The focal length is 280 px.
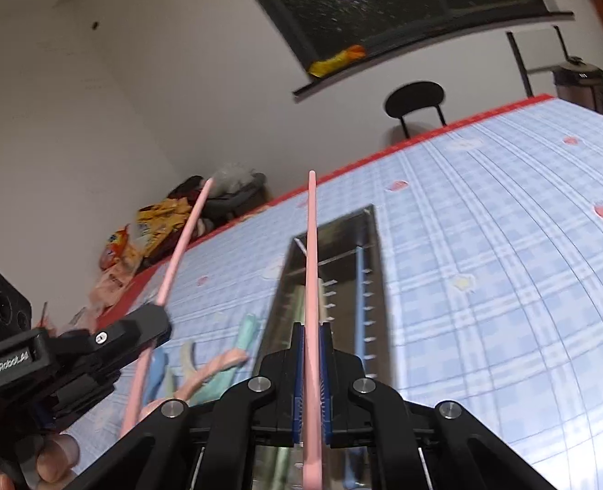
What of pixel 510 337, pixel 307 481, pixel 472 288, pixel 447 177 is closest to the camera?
pixel 307 481

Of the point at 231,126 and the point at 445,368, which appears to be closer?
the point at 445,368

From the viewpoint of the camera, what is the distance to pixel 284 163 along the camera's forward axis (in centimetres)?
129.5

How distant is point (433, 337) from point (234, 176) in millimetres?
1091

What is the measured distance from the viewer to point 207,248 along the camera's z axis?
60.6cm

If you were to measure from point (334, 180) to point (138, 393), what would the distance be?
46.4 cm

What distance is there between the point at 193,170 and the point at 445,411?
1.51m

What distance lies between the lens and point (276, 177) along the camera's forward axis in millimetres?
1339

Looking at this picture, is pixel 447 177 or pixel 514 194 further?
pixel 447 177

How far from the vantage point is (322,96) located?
3.591 feet

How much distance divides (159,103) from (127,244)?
31.55 inches

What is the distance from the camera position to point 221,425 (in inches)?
2.29

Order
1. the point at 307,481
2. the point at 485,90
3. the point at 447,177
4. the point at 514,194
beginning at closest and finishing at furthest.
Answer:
the point at 307,481
the point at 514,194
the point at 447,177
the point at 485,90

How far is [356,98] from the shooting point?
1.07 metres

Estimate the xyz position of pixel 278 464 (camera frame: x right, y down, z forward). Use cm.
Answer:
(-1.6, 13.8, 13.7)

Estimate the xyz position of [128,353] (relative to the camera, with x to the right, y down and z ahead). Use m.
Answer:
(-0.089, 0.054, 0.117)

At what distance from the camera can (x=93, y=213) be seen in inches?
34.90

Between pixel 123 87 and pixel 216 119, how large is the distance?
2.103ft

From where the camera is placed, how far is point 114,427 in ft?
0.85

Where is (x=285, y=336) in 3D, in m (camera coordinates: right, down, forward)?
(-0.013, 0.072, 0.213)

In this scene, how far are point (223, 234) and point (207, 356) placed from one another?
37.1cm

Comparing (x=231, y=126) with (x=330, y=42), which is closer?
(x=330, y=42)

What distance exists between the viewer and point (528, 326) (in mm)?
127
